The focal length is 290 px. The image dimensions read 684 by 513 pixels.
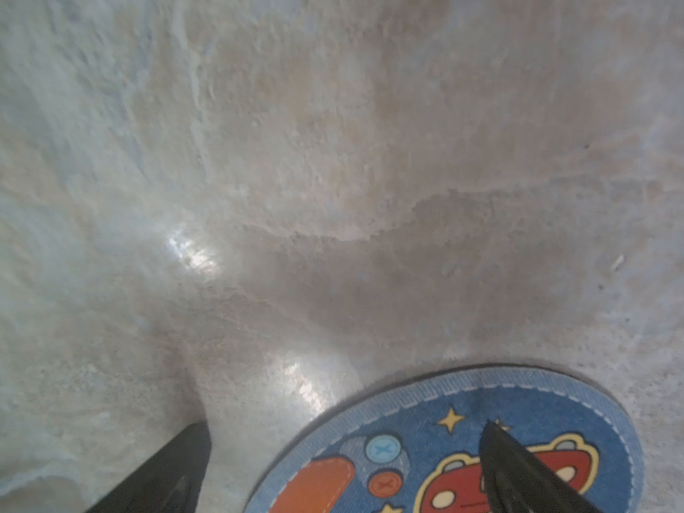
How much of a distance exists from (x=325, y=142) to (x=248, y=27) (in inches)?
1.07

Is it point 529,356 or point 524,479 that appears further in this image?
point 529,356

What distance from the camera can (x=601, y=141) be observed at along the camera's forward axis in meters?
0.077

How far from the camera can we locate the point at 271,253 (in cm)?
7.9

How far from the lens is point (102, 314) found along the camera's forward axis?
0.265 feet

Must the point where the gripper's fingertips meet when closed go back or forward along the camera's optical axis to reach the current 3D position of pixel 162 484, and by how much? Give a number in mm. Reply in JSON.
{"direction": "back", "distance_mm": 25}

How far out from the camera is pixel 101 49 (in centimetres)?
6.3

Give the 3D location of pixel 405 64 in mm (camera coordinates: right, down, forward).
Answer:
(15, -42, 68)

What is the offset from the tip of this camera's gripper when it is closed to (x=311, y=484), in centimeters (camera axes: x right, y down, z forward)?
(-1.4, 2.6, 1.0)

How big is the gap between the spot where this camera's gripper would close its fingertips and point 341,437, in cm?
1.0

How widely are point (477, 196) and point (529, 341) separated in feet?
0.173

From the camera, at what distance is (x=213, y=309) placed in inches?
3.26

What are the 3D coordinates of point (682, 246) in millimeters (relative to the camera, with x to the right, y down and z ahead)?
(110, -3, 89)

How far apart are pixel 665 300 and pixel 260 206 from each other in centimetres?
13.7

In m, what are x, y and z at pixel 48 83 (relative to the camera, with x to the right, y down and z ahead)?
(-0.063, -0.035, 0.064)

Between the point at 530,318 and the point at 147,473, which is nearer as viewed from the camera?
the point at 147,473

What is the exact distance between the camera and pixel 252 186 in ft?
0.242

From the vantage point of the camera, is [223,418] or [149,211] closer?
[149,211]

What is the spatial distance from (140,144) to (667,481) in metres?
0.239

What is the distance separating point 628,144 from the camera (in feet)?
0.257

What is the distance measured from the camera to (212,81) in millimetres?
66

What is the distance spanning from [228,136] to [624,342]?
143 mm

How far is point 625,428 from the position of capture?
0.113 metres

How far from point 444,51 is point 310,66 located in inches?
1.26

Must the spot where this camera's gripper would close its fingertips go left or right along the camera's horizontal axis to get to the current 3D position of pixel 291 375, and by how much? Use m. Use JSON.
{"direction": "left", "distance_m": 0.019}
